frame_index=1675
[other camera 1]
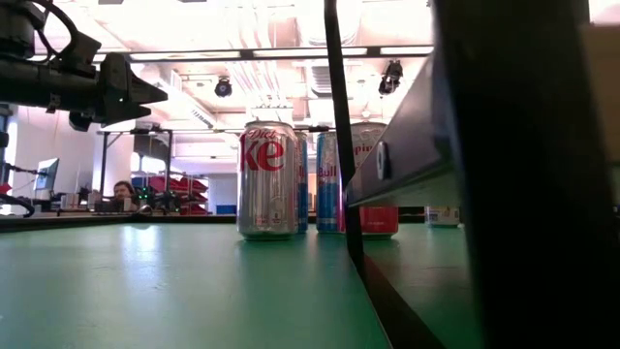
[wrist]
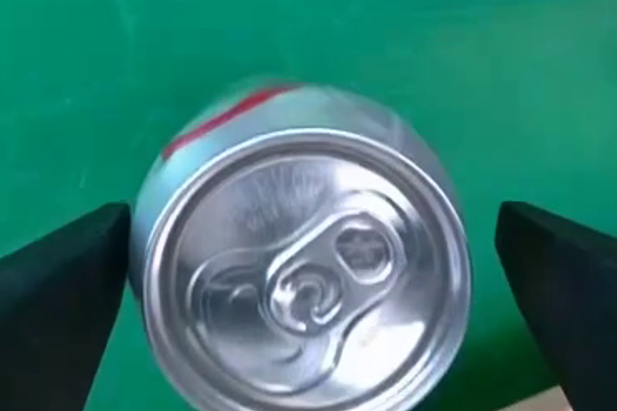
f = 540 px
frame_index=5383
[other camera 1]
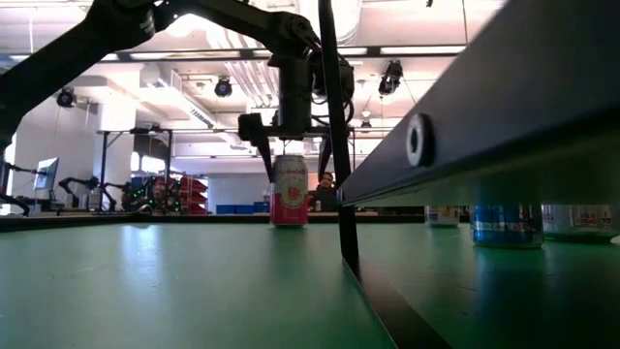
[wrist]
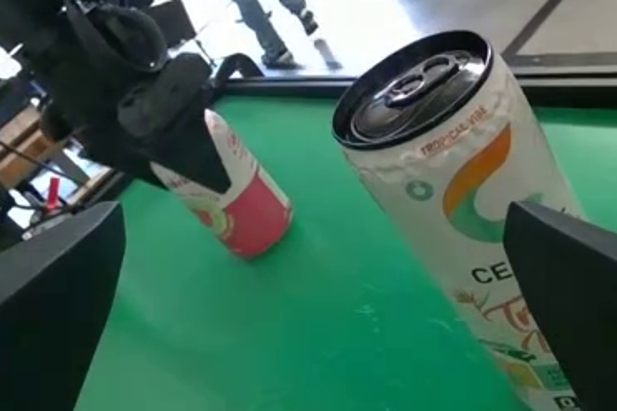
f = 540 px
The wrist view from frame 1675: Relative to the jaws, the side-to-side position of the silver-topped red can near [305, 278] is 6 mm to the left.
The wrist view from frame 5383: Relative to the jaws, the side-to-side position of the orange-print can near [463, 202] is 46 mm to the right.
